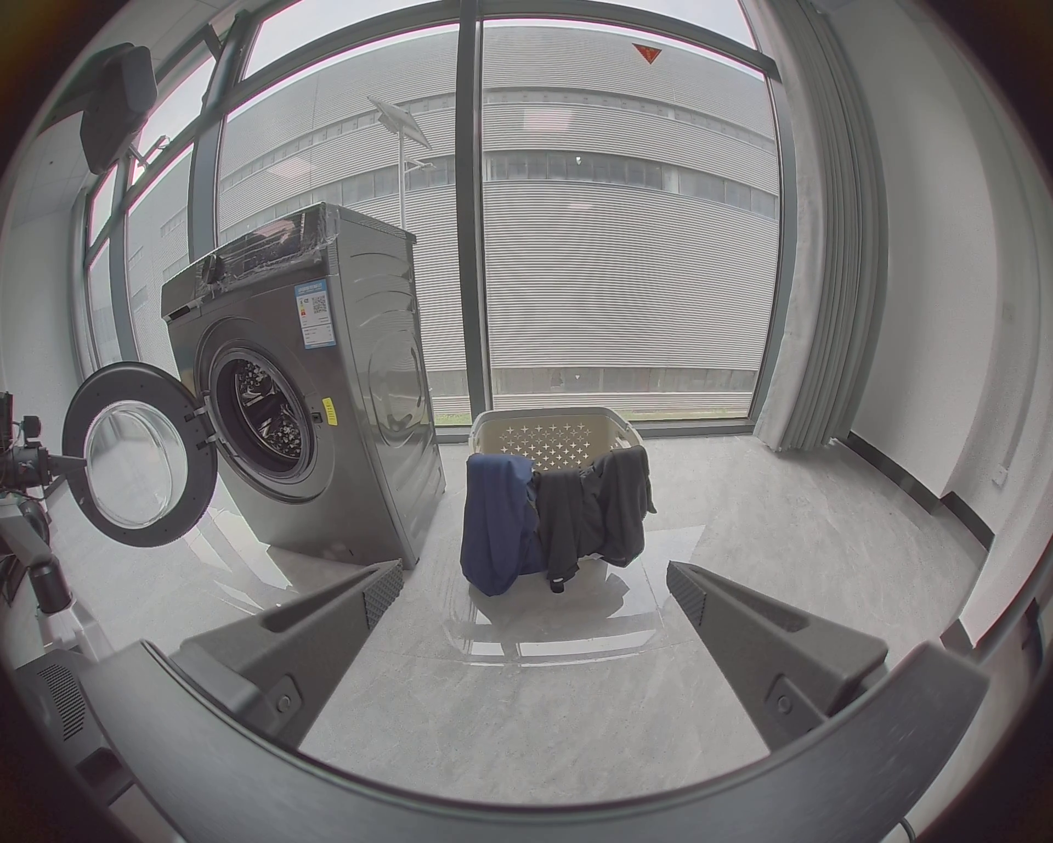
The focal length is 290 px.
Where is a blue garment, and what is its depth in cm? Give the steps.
Pixel: (499, 543)
Edges: (464, 524), (537, 524)
Span in the image = 537 − 464 = 73 px
Real span ≈ 15.2 cm
Depth = focal length × real span / span in the image = 290 × 15.2 / 73 = 60.4 cm
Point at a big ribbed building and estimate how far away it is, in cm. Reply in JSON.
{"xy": [630, 176], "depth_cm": 89.4}
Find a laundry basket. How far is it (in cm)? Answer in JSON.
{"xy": [565, 437], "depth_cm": 81.0}
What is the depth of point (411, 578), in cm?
66.7
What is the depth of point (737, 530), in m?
0.755
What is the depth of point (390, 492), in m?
0.585
